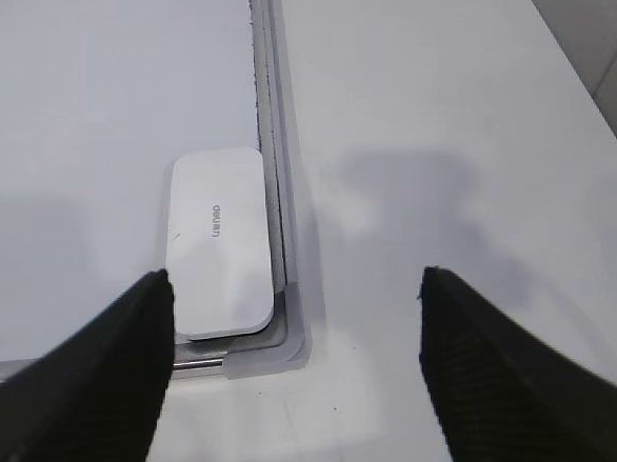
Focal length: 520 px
- By how much should the gripper move forward to bring its tips level with the eraser located at (220, 239) in centimetres?
- 17.4 cm
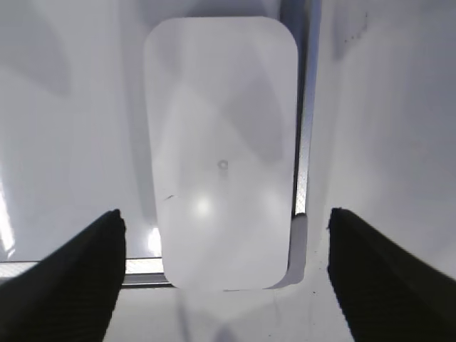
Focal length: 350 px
- By how much should the gripper move forward to bring its tips level with the eraser located at (222, 149) in centimetres?
- 4.0 cm
